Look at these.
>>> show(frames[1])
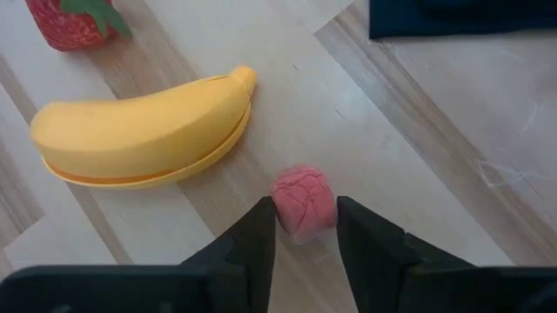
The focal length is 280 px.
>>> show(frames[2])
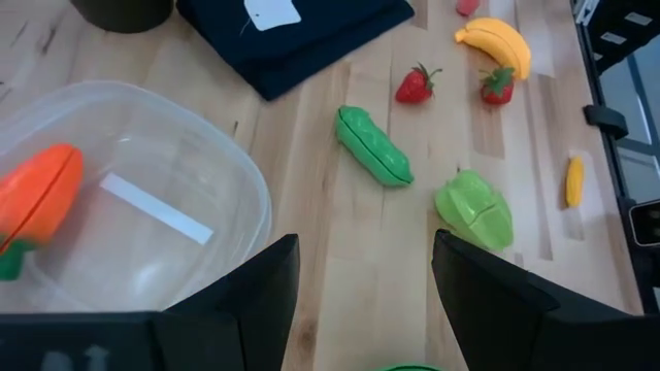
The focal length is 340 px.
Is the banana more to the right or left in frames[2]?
right
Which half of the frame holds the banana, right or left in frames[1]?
left
